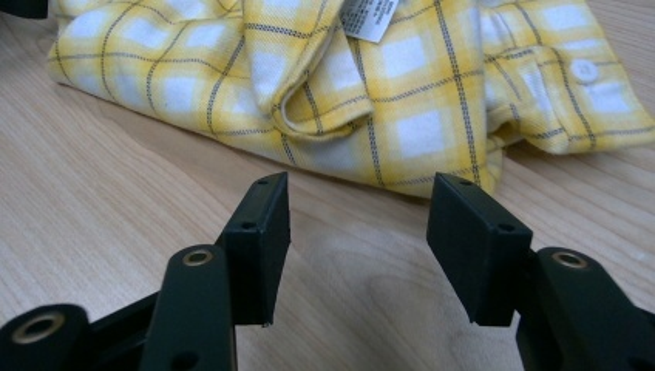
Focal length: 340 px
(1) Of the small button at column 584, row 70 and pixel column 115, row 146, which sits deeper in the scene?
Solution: Pixel column 115, row 146
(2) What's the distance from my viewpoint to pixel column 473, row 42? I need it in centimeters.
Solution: 10.9 cm
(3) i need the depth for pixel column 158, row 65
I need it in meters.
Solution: 0.134 m
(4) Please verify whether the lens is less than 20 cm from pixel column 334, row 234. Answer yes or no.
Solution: Yes
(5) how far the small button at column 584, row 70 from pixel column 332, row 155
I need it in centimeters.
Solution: 9.9 cm
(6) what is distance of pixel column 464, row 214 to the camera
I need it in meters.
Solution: 0.074 m
